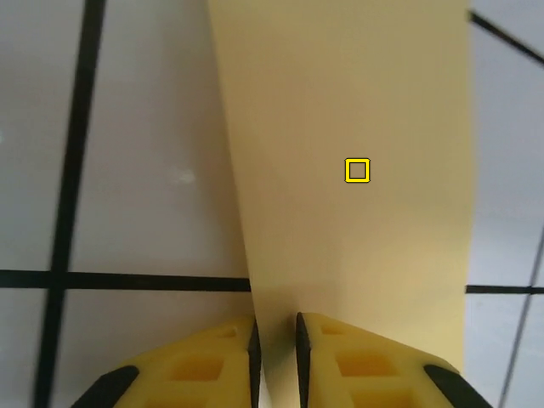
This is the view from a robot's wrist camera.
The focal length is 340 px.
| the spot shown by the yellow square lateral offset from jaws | Right by 2.5 centimeters. |
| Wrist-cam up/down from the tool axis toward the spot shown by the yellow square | Up. |
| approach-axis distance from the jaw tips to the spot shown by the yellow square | 3.2 centimeters. |
